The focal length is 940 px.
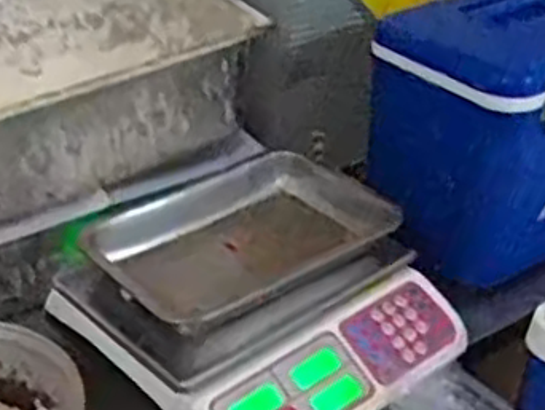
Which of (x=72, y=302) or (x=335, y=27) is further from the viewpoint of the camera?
(x=335, y=27)

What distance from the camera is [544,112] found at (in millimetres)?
1031

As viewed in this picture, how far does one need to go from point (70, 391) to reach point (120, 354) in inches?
3.42

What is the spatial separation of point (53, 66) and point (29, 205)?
1.051 ft

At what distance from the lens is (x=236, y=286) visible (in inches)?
39.60

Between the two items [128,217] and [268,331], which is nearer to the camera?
[268,331]

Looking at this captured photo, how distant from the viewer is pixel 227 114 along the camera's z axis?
1.083 metres

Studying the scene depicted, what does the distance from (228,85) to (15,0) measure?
1.069ft

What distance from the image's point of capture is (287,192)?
3.657 feet

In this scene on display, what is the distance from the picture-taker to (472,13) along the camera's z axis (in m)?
1.122

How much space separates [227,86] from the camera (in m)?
1.072

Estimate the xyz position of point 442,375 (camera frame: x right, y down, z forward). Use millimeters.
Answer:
(175, 177, 995)

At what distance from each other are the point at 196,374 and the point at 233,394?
40mm

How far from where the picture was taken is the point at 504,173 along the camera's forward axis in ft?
3.887

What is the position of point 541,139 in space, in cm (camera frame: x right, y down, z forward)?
(30.7, -7.5, 112.7)

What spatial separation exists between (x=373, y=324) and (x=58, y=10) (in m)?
0.587

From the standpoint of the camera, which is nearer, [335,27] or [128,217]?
[128,217]

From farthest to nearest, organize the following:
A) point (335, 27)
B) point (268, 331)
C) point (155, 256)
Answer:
point (335, 27)
point (155, 256)
point (268, 331)

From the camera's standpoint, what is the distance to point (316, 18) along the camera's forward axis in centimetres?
121.1

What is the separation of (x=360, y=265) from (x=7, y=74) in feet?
1.763

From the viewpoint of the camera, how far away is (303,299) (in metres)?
0.967

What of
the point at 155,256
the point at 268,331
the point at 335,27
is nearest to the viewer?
the point at 268,331

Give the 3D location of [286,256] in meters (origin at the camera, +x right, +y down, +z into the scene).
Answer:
(0.014, 0.057, 1.058)
